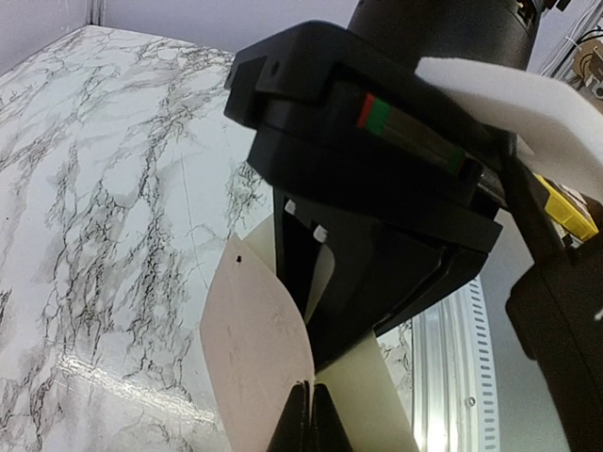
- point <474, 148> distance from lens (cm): 6
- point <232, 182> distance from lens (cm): 35
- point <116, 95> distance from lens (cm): 38
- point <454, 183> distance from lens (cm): 6
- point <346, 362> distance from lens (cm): 9
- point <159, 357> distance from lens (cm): 22
